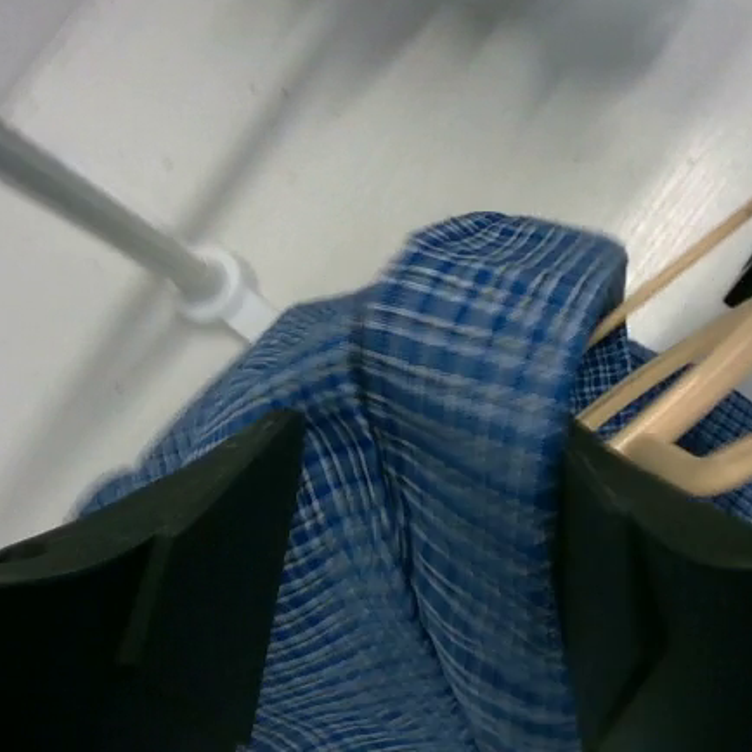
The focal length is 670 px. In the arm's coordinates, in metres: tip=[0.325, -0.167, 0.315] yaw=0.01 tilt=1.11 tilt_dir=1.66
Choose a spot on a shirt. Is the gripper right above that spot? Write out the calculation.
Shirt: pixel (454, 442)
Going straight down, the gripper lands at: (405, 407)
Gap right in the image ≈ 0.013 m
Gap up in the image ≈ -0.008 m
Image right, in the arm's axes = (cos(yaw), sin(yaw)) = (cos(0.01), sin(0.01)) = (1.000, 0.010)
Image up, in the arm's axes = (-sin(yaw), cos(yaw)) = (-0.010, 1.000)
Move = gap right * image right + gap up * image up = 0.013 * (1.000, 0.010) + (-0.008) * (-0.010, 1.000) = (0.013, -0.008) m
Target = tip + move = (0.325, -0.167) + (0.013, -0.008) = (0.338, -0.175) m
Distance to move = sqrt(0.013^2 + (-0.008)^2) = 0.015 m
Lined up (within 0.02 m)? 0.015 < 0.02, so yes
